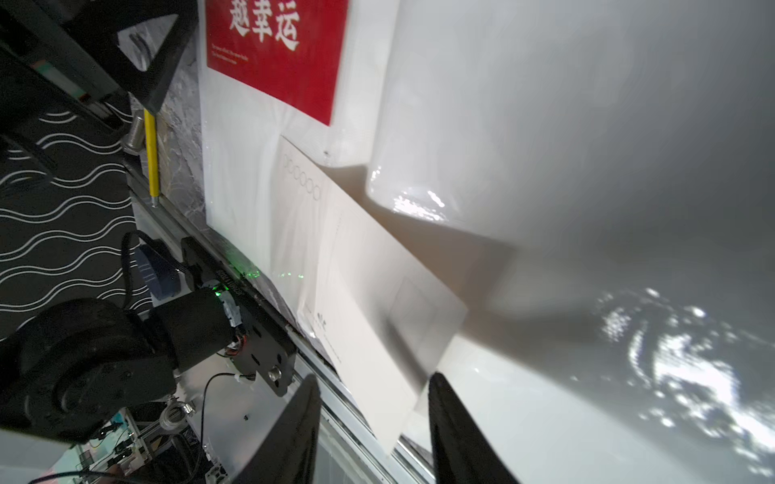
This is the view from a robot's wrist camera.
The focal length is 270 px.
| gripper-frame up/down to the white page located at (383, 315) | 0.5 centimeters up |
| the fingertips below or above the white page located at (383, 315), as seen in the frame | below |
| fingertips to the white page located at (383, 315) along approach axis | 3.1 centimeters |
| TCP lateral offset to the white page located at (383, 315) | 0.3 centimeters right |
